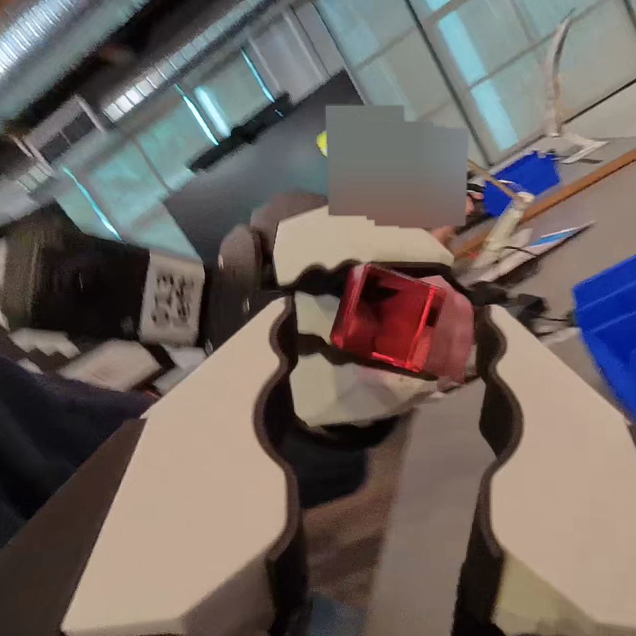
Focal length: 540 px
Question: Give me the direct distance from the spot at pixel <537, 124> to the spot at pixel <564, 236>.
A: 4.2 m
B: 8.9 m
Answer: A: 4.2 m

Question: How much farther from the camera is the spot at pixel <462, 18> than the spot at pixel <474, 583>?
A: 4.7 m
B: 2.5 m
Answer: A: 4.7 m

Question: Which one is farther, camera-wise: the spot at pixel <338, 570> or the spot at pixel <449, 319>?
A: the spot at pixel <338, 570>
B: the spot at pixel <449, 319>
Answer: A: the spot at pixel <338, 570>

Question: Which has the larger distance to the camera, the spot at pixel <537, 124> or the spot at pixel <19, 540>?
A: the spot at pixel <537, 124>
B: the spot at pixel <19, 540>
Answer: A: the spot at pixel <537, 124>

Question: How much distance separates the camera from the spot at pixel <564, 236>?
A: 1.2 m
B: 0.8 m
Answer: A: 1.2 m

Question: Now find how far the spot at pixel <462, 18> is from the spot at pixel <19, 540>.
A: 5.5 m
B: 2.7 m
Answer: A: 5.5 m

